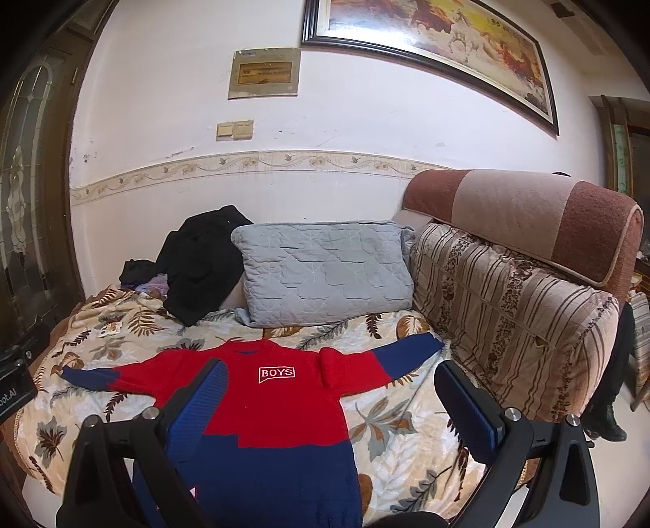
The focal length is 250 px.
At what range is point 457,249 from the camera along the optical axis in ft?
2.176

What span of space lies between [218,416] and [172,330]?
0.409m

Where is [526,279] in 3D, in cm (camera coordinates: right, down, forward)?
(42.8, -1.4, 41.9)

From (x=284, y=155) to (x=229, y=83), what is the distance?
487 millimetres

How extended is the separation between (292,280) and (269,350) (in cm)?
23.2

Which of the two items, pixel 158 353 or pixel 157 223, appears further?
pixel 157 223

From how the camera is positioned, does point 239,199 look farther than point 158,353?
Yes

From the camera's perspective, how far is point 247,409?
0.445 m

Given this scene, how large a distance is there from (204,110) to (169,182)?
381 millimetres

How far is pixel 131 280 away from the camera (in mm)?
878

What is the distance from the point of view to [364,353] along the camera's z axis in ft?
2.092

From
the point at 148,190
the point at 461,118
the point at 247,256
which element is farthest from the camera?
the point at 461,118

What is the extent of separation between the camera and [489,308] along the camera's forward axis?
52.6cm

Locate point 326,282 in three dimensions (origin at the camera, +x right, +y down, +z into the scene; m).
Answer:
(-0.011, -0.013, 0.782)

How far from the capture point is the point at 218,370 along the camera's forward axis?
10.5cm

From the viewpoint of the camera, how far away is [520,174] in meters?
0.482

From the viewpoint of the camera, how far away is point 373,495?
0.940 feet

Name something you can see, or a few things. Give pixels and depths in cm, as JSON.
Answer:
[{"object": "padded headboard", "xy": [528, 215], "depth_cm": 43.5}, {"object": "grey quilted pillow", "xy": [325, 272], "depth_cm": 79.4}, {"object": "striped cushion", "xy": [508, 325], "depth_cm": 45.9}]
